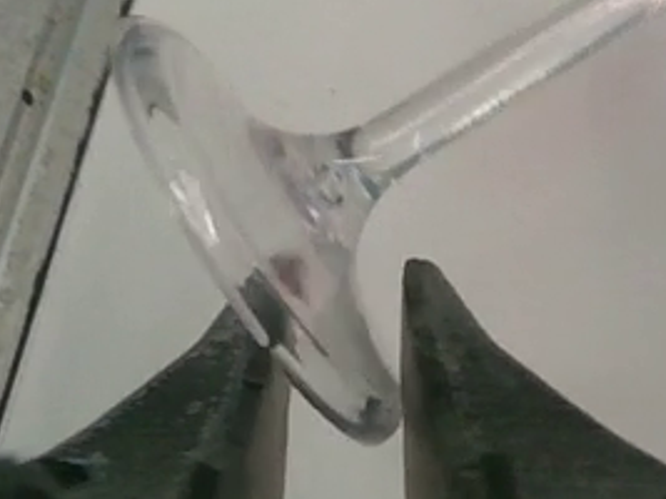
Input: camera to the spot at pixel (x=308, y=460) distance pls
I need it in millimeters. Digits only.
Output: 278
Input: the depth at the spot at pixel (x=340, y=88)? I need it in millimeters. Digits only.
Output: 313
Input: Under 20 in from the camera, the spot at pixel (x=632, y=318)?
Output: Yes
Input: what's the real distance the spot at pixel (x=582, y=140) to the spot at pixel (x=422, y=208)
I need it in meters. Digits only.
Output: 0.093
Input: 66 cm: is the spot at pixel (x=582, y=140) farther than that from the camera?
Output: No
